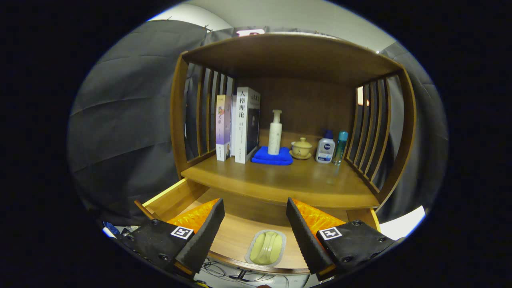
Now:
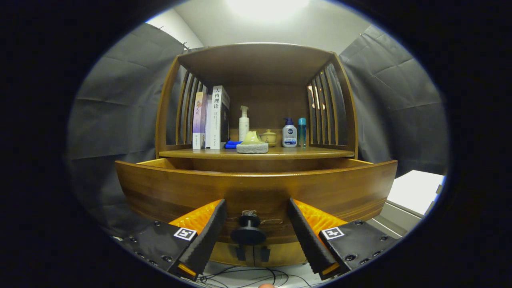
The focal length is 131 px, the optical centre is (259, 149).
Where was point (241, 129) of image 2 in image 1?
[271, 137]
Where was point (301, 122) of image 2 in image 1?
[342, 137]
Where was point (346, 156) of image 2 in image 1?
[370, 207]
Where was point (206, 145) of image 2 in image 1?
[232, 154]
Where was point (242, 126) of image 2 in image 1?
[273, 134]
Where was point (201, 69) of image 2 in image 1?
[223, 63]
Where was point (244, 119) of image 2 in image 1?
[276, 125]
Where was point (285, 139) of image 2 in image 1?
[319, 154]
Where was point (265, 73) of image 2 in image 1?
[307, 69]
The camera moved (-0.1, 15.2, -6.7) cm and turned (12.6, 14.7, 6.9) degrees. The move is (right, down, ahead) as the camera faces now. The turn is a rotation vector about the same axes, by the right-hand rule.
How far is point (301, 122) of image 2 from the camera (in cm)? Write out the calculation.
In image 1: (342, 137)
Lens distortion: too large to triangulate
Depth ≈ 52.6 cm
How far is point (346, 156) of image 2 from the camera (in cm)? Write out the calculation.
In image 1: (370, 207)
Lens distortion: too large to triangulate
Depth ≈ 28.2 cm
